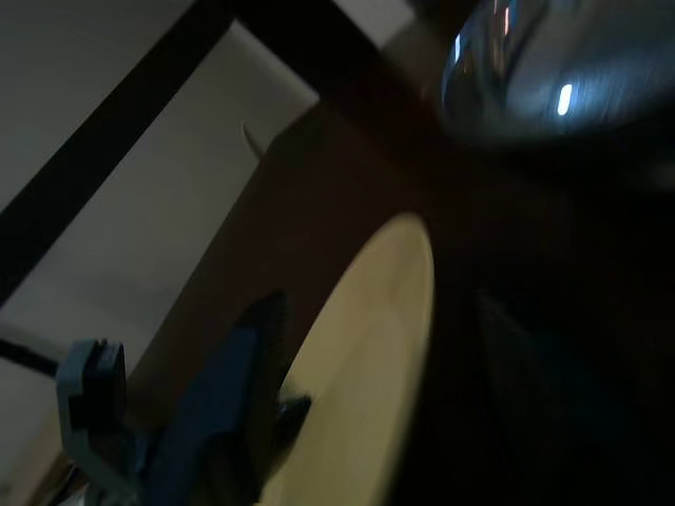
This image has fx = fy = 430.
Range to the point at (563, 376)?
2.9 inches
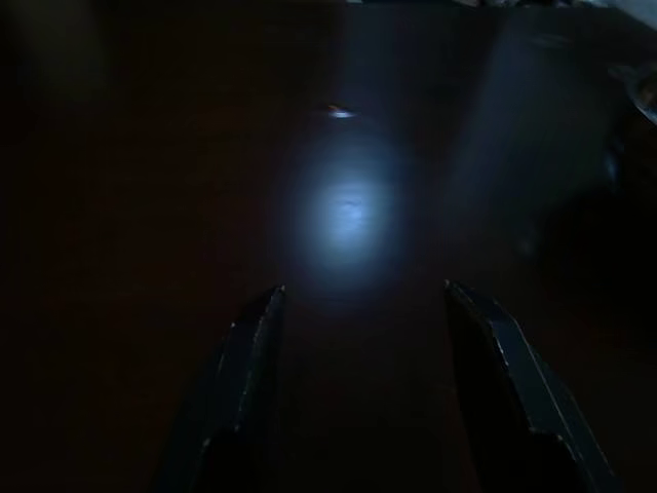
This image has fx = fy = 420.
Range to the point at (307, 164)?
10.2 inches
